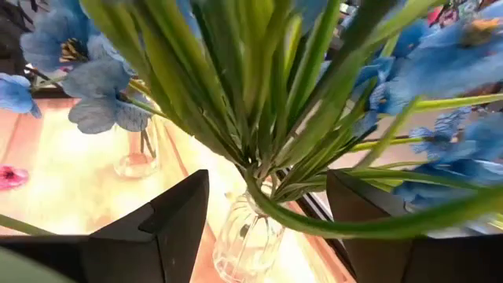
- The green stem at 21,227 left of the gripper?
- Yes.
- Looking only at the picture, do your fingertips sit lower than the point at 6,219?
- No.
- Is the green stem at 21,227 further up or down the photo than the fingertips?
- Down.
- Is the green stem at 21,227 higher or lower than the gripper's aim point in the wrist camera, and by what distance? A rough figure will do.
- Down: 12 cm.
